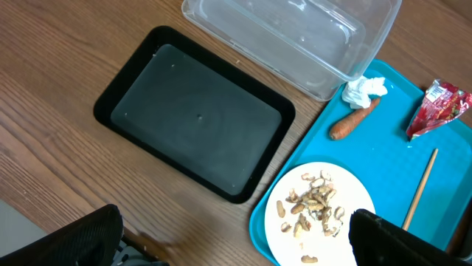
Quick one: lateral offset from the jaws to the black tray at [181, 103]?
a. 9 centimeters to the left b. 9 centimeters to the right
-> a. 9 centimeters to the left
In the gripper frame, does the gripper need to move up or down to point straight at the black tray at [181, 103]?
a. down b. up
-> a. down
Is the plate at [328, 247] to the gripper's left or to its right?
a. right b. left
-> a. right
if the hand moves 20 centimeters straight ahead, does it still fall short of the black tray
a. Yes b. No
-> a. Yes
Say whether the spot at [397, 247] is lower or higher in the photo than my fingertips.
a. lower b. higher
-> a. lower
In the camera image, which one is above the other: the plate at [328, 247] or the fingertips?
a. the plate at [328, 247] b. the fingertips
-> b. the fingertips
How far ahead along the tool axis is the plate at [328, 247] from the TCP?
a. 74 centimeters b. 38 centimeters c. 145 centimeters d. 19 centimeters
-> d. 19 centimeters
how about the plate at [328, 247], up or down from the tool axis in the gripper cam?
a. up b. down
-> b. down
